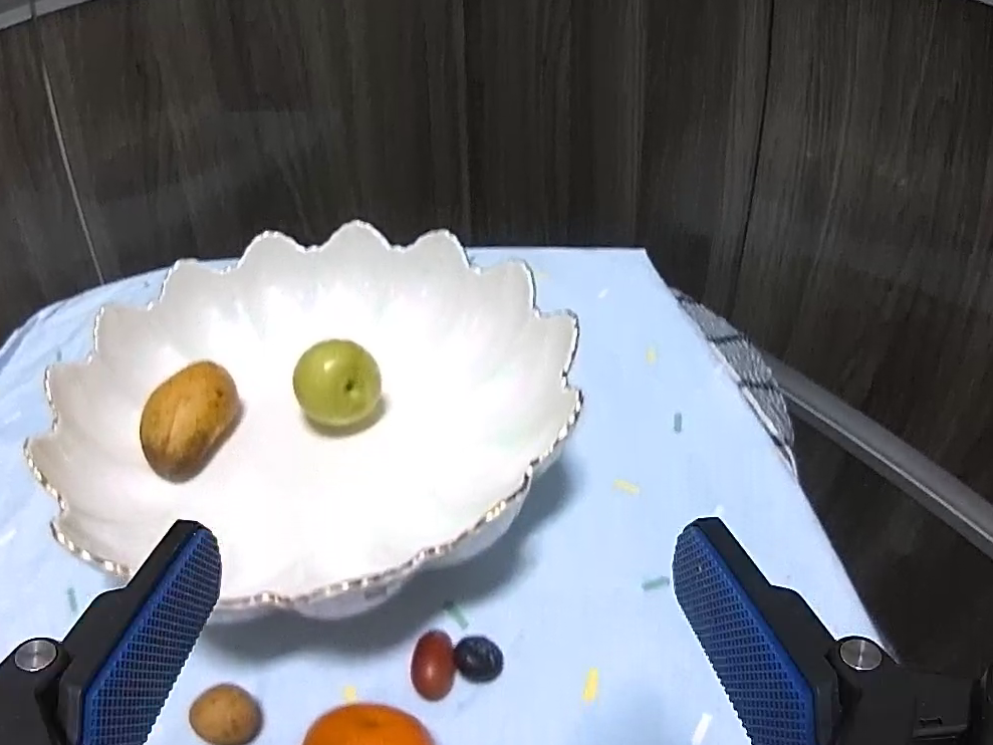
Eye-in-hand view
Measured across, the green plum at pixel column 333, row 378 comes to five centimetres.
The green plum at pixel column 333, row 378 lies at roughly thirty-two centimetres from the camera.
